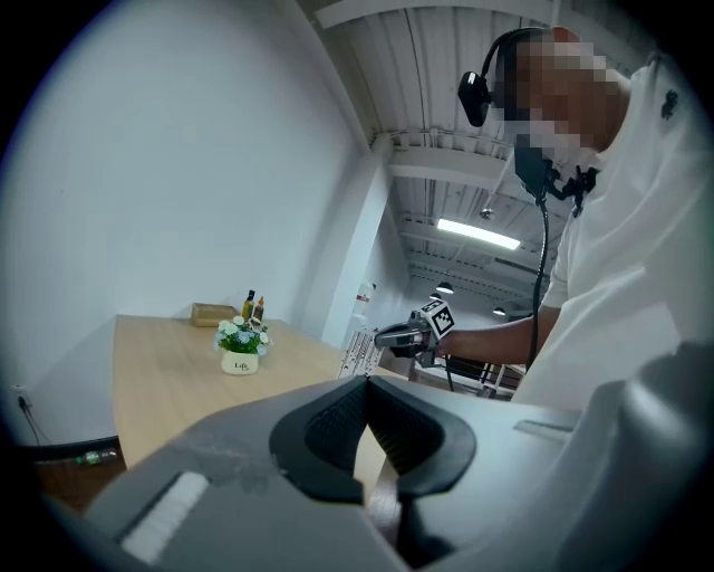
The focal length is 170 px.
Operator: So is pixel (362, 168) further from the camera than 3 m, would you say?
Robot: No
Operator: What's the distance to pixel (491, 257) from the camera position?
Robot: 3.01 m
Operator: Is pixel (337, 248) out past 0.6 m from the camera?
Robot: Yes
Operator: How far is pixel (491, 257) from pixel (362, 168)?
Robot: 3.15 m
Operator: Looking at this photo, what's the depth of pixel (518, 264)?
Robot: 2.61 m
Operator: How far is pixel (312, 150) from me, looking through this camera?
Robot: 1.04 m
